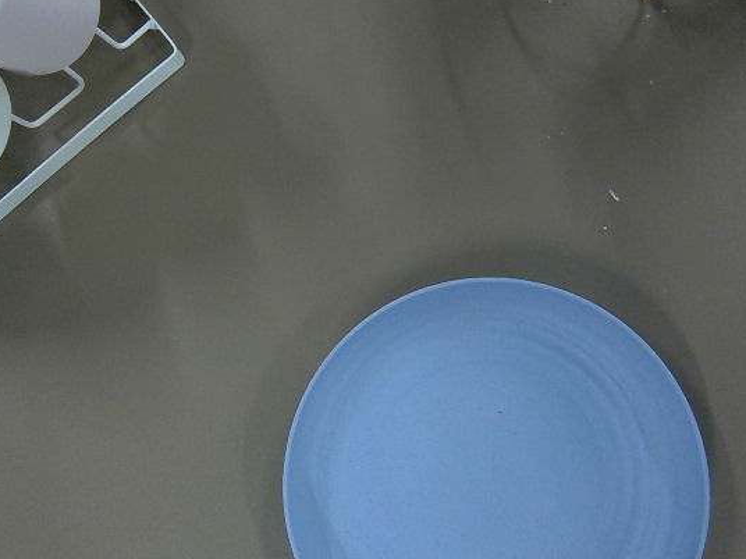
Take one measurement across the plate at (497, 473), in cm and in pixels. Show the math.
True size ≈ 22.8 cm
Opposite edges: (286, 457), (704, 457)
Size in pixels = 704 - 286 = 418 px
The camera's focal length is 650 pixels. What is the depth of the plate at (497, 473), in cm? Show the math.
Distance from the camera = focal length × true size / size in pixels = 650 × 22.8 / 418 = 35.5 cm
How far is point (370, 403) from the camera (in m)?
0.375
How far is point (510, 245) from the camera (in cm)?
38.3
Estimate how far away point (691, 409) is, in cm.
35.2
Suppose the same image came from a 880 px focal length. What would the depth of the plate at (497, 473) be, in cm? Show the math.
Distance from the camera = focal length × true size / size in pixels = 880 × 22.8 / 418 = 48.0 cm
